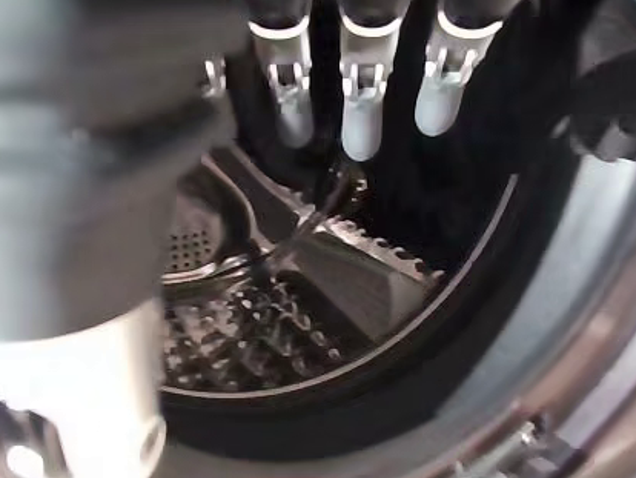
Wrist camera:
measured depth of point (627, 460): 0.322 meters
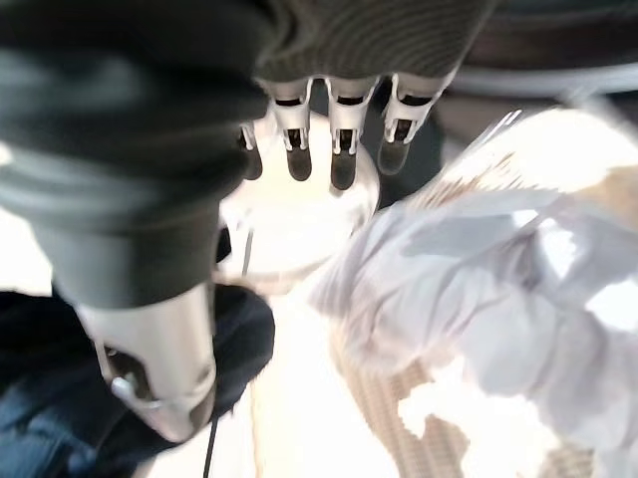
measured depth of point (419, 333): 0.207 meters
